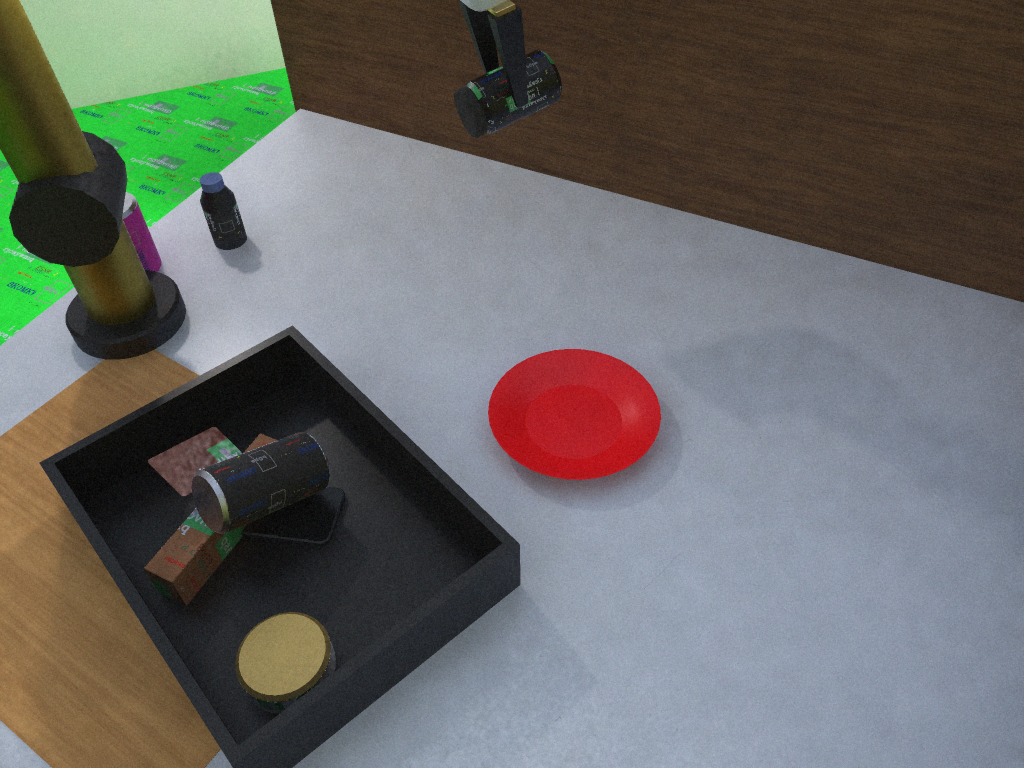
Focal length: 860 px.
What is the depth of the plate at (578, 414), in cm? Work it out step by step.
Actual size ≈ 19.5 cm
Edge pixels: (488, 414), (660, 414)
Apparent size = 660 - 488 = 172 px
Depth = focal length × actual size / apparent size = 860 × 19.5 / 172 = 97.5 cm
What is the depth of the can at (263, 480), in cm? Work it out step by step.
Actual size ≈ 13.2 cm
Edge pixels: (197, 507), (326, 456)
Apparent size = √((326 - 197)² + (507 - 456)²) = 139 px
Depth = focal length × actual size / apparent size = 860 × 13.2 / 139 = 81.7 cm
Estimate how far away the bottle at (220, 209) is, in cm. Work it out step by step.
Actual size ≈ 11.0 cm
Edge pixels: (208, 173), (233, 248)
Apparent size = √((233 - 208)² + (248 - 173)²) = 79 px
Depth = focal length × actual size / apparent size = 860 × 11.0 / 79 = 119.7 cm
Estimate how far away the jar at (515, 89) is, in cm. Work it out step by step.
Actual size ≈ 12.2 cm
Edge pixels: (460, 116), (557, 70)
Apparent size = √((557 - 460)² + (116 - 70)²) = 107 px
Depth = focal length × actual size / apparent size = 860 × 12.2 / 107 = 98.1 cm
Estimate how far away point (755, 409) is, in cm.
100.5
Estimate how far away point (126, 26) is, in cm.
268.7
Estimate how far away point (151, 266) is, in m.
1.18
